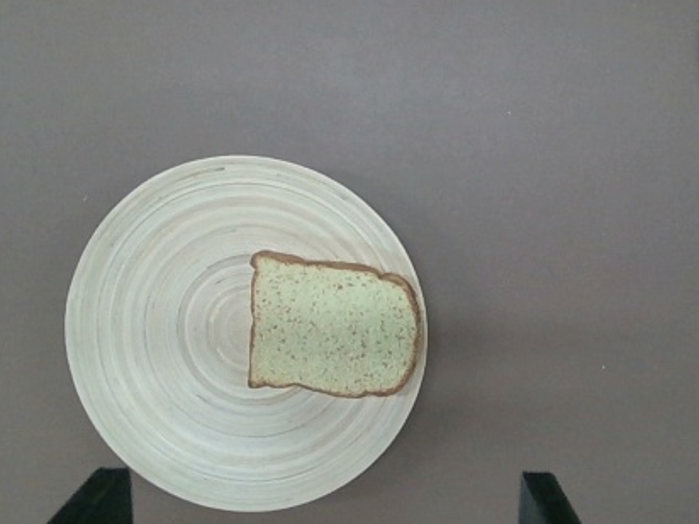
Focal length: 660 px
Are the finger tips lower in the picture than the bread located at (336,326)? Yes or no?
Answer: Yes.
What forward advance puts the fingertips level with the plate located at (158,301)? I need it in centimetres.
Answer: Approx. 39.7 cm.
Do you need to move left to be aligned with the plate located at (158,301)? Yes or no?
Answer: Yes.
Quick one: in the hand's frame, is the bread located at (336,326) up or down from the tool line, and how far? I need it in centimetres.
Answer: Down by 4.3 cm.
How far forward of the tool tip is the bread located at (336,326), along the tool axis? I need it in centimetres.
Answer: Approx. 36.7 cm.
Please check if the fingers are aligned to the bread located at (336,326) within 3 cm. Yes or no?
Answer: No.
